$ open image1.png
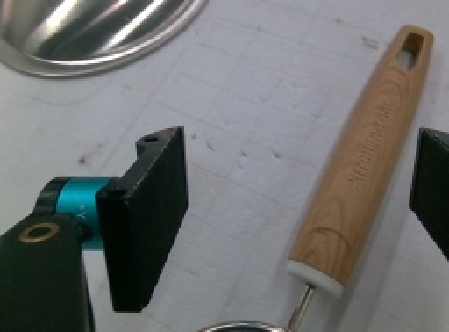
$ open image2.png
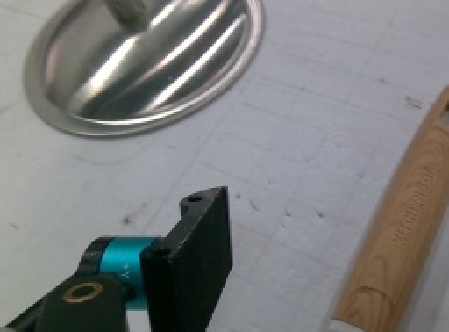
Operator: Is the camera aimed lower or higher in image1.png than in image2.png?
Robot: lower
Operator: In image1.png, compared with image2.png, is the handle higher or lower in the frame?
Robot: higher
